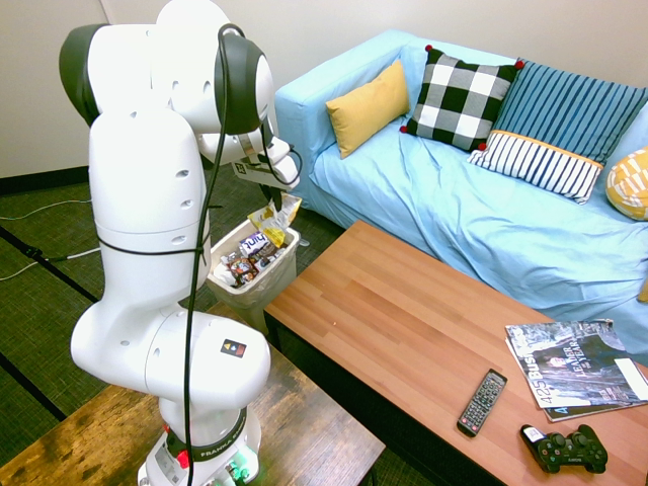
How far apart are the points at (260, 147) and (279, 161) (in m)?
0.095
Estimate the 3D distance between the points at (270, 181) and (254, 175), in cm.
5.6
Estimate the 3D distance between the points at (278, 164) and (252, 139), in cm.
12.5
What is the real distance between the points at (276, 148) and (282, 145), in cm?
1.8
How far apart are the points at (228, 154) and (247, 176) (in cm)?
22.2
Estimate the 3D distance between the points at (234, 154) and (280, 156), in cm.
12.7
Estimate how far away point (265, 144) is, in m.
0.799
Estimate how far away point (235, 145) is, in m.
0.782
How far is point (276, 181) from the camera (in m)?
0.946
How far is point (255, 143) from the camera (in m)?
0.789
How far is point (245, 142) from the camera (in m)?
0.783
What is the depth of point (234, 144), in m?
0.780
